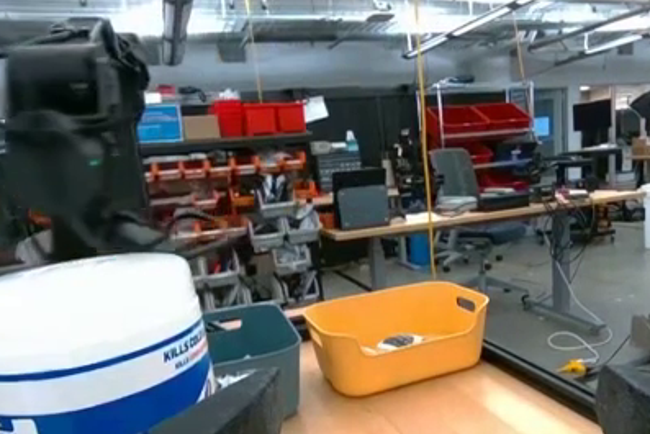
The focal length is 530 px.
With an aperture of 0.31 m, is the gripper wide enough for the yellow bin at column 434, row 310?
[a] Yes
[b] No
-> a
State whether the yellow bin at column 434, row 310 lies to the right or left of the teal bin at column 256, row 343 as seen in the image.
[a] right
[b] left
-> a
